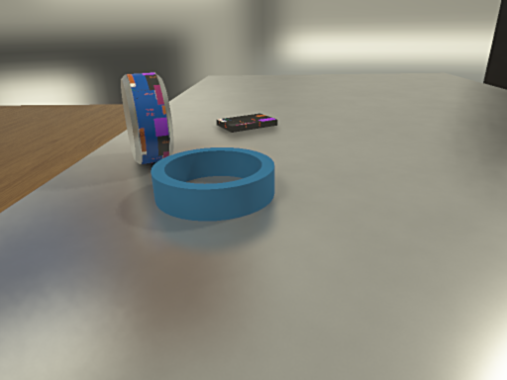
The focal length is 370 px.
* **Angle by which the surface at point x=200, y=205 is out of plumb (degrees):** 0 deg
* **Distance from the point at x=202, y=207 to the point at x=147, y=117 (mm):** 117 millimetres
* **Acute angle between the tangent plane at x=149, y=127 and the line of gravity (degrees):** 2 deg
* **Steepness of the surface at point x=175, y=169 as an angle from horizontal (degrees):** 90 deg
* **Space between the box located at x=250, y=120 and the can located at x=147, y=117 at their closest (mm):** 100 millimetres
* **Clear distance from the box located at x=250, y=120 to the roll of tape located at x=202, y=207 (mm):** 142 millimetres
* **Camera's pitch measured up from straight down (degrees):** 66 deg
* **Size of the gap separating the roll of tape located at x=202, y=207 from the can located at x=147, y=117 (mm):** 22 millimetres
